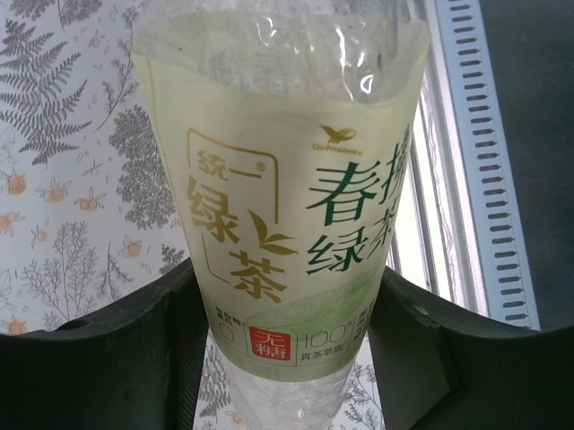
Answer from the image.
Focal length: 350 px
Q1. Range to the yellow-label bottle seen at x=287, y=207?
A1. 7.1 cm.

Q2. need distance the yellow-label bottle seen at x=287, y=207 to the spot at x=262, y=219
A2. 0.6 cm.

Q3. distance the spot at x=442, y=236 and the spot at x=85, y=18
A3. 40.8 cm.

Q4. What's the camera depth reading for the spot at x=262, y=219?
A4. 7.3 cm.

